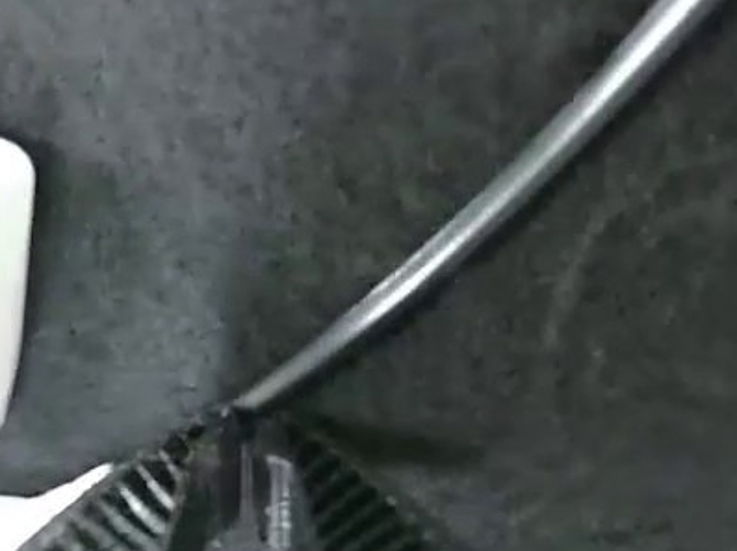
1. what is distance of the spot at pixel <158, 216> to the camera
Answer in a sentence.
From the lens, the spot at pixel <158, 216> is about 11.2 centimetres away.
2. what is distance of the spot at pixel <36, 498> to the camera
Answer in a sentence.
From the lens, the spot at pixel <36, 498> is about 13.3 centimetres away.
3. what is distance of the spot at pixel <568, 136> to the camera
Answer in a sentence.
From the lens, the spot at pixel <568, 136> is about 9.8 centimetres away.
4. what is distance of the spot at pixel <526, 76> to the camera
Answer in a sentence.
From the lens, the spot at pixel <526, 76> is about 9.7 centimetres away.
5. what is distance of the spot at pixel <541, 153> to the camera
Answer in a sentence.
From the lens, the spot at pixel <541, 153> is about 9.9 centimetres away.
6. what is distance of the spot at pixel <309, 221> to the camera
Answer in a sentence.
From the lens, the spot at pixel <309, 221> is about 10.8 centimetres away.
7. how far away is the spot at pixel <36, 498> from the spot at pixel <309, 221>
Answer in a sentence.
The direct distance between the spot at pixel <309, 221> and the spot at pixel <36, 498> works out to 6.9 centimetres.
